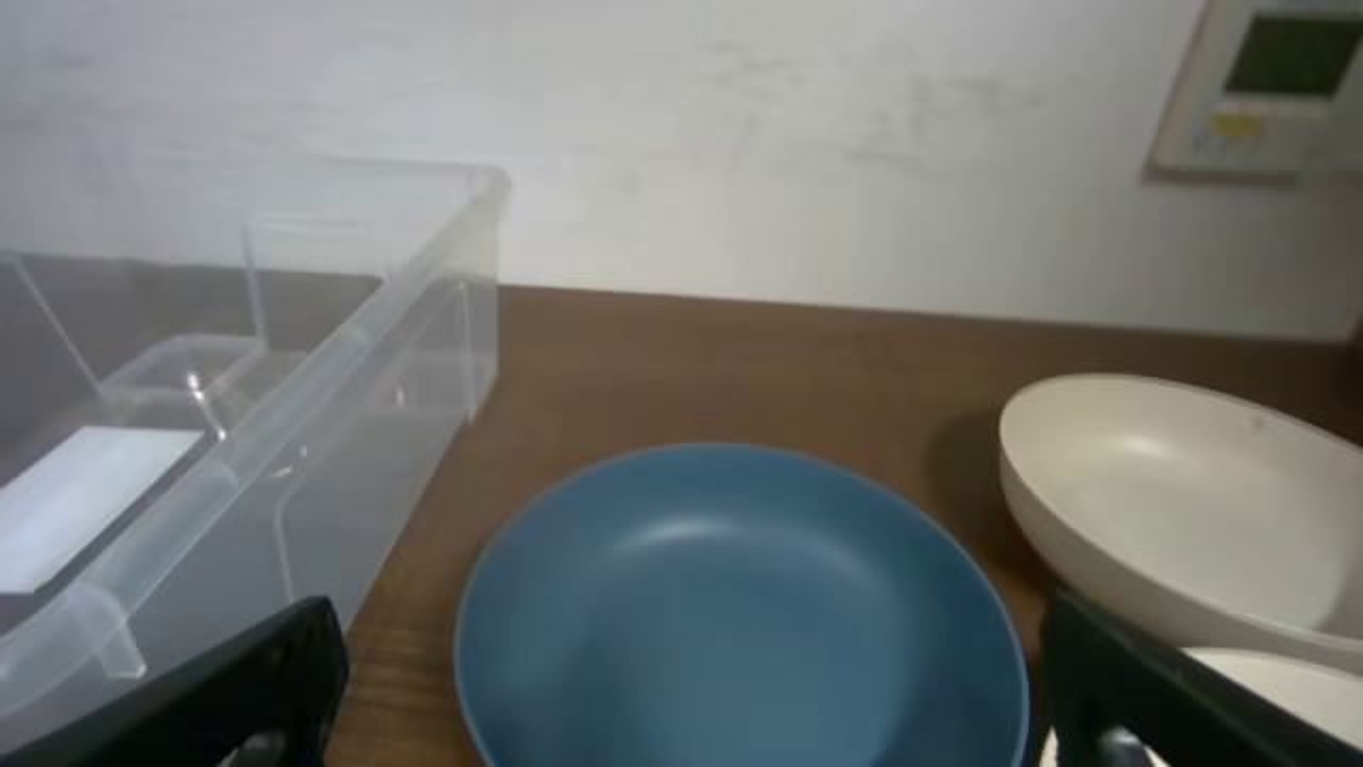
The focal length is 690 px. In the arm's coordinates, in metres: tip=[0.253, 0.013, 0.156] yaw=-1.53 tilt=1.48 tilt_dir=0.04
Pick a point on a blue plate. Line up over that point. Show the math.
Blue plate: at (733, 608)
Going straight down, the gripper lands: below the image
Gap right in the image ≈ 0.032 m
Gap up in the image ≈ 0.157 m
Image right, in the arm's axes = (cos(yaw), sin(yaw)) = (cos(-1.53), sin(-1.53)) = (0.041, -0.999)
Image up, in the arm's axes = (-sin(yaw), cos(yaw)) = (0.999, 0.041)
Move = gap right × image right + gap up × image up = 0.032 × (0.041, -0.999) + 0.157 × (0.999, 0.041) = (0.158, -0.026) m
Target = tip + move = (0.253, 0.013) + (0.158, -0.026) = (0.411, -0.013) m
Length of the move = √(0.158² + (-0.026)²) = 0.160 m
Lined up already (within 0.02 m)? 0.160 ≥ 0.02, so no
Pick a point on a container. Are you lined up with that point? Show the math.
Container: at (320, 384)
Going straight down, the gripper lands: below the image
Gap right in the image ≈ -0.112 m
Gap up in the image ≈ 0.123 m
Image right, in the arm's axes = (cos(yaw), sin(yaw)) = (cos(-1.53), sin(-1.53)) = (0.041, -0.999)
Image up, in the arm's axes = (-sin(yaw), cos(yaw)) = (0.999, 0.041)
Move = gap right × image right + gap up × image up = -0.112 × (0.041, -0.999) + 0.123 × (0.999, 0.041) = (0.118, 0.117) m
Target = tip + move = (0.253, 0.013) + (0.118, 0.117) = (0.371, 0.130) m
Length of the move = √(0.118² + 0.117²) = 0.166 m
Lined up (within 0.02 m)? 0.166 ≥ 0.02, so no
